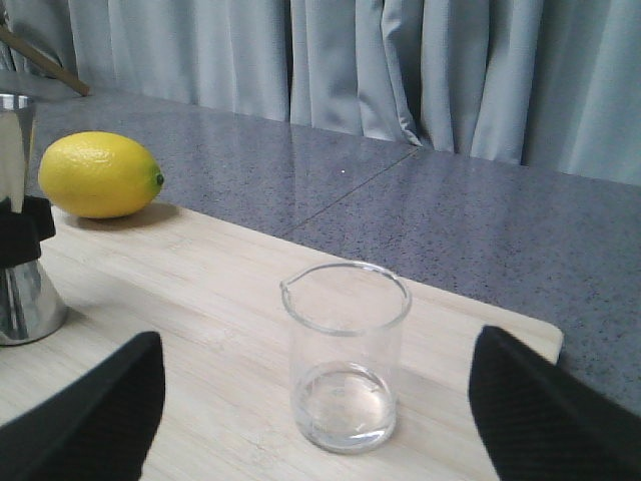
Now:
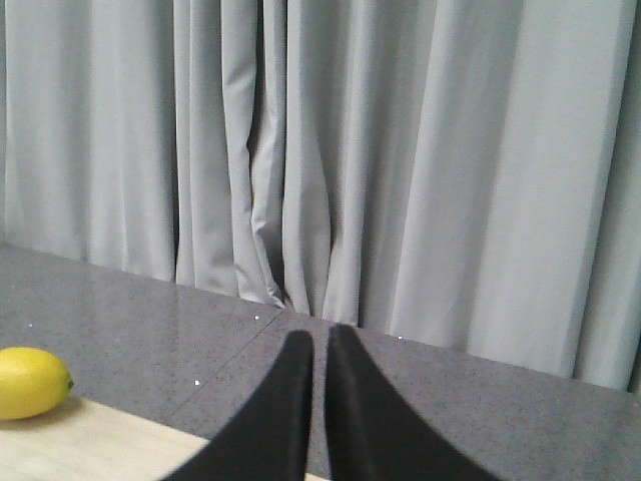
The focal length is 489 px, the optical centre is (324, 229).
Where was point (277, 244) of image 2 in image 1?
[414, 59]
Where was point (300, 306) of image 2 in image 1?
[442, 140]
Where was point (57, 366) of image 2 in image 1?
[143, 155]
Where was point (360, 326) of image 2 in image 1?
[523, 164]
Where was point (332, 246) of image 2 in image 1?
[489, 54]
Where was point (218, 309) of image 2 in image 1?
[339, 144]
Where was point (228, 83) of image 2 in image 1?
out of view
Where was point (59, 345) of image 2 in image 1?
[161, 168]
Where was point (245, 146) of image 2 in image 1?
out of view
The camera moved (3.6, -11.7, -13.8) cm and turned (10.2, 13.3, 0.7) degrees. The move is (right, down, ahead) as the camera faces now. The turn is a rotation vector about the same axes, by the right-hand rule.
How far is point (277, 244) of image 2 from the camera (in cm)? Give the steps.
Same point in image 1: (414, 59)
Lens distortion: small
Without the rotation = (414, 59) rotated by (-10.2, -13.3, -0.7) degrees = (296, 154)
Disparity in y = 154 − 244 = -90 px
Pixels from centre = 154 − 229 = -75 px
Depth = (focal length × move down − pixels from centre × move ahead) / disparity = (489 × (-11.7) − (-75) × (-13.8)) / (-90) = (-5721.3 − 1035) / (-90) = -6756.3 / (-90) = 75.1 cm
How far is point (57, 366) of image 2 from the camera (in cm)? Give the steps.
Same point in image 1: (143, 155)
Lens distortion: small
Without the rotation = (143, 155) rotated by (-10.2, -13.3, -0.7) degrees = (1, 243)
Disparity in y = 243 − 366 = -123 px
Pixels from centre = 243 − 229 = 14 px
Depth = (focal length × move down − pixels from centre × move ahead) / disparity = (489 × (-11.7) − 14 × (-13.8)) / (-123) = (-5721.3 − (-193.2)) / (-123) = -5528.1 / (-123) = 44.9 cm
